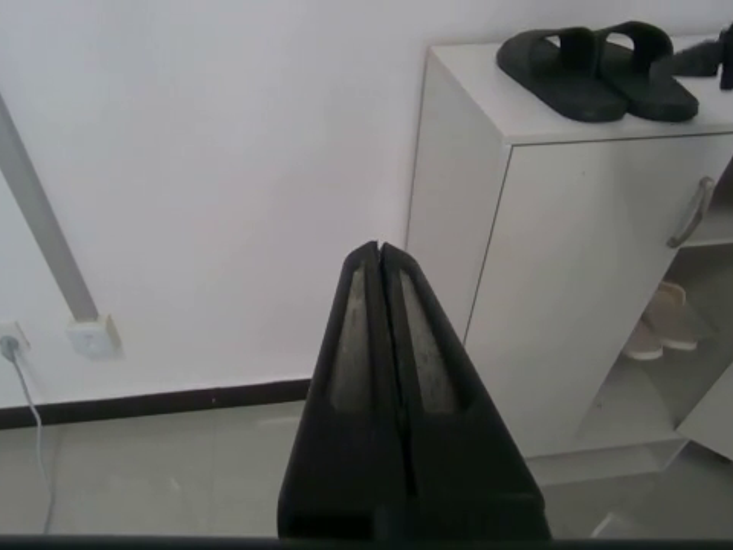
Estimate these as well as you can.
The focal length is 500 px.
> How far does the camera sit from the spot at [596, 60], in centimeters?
The spot at [596, 60] lies at roughly 48.0 centimeters from the camera.
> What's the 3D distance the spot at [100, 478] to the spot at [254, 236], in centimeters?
The Euclidean distance from the spot at [100, 478] to the spot at [254, 236] measures 53.6 centimeters.
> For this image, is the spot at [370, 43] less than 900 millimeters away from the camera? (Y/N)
Y
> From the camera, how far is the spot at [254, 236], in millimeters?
Seen from the camera, the spot at [254, 236] lies at a depth of 726 millimeters.
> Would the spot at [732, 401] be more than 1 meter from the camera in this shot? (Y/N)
N
